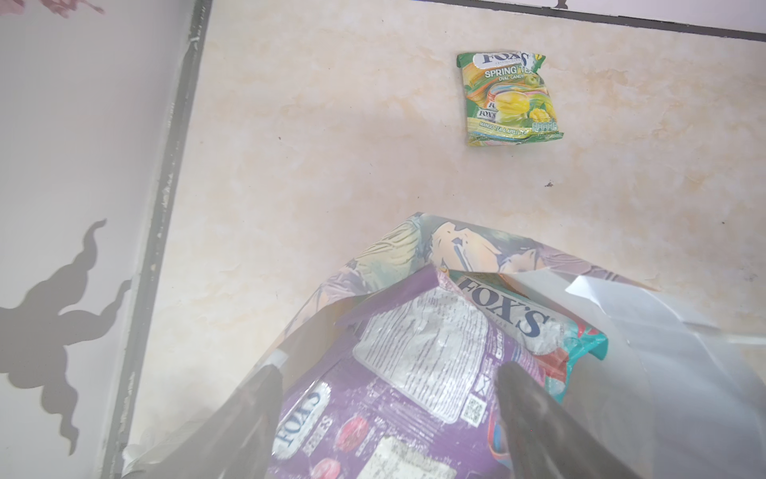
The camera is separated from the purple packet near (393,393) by thirteen centimetres.
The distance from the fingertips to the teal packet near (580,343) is fourteen centimetres.
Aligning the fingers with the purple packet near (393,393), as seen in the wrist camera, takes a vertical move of four centimetres down.
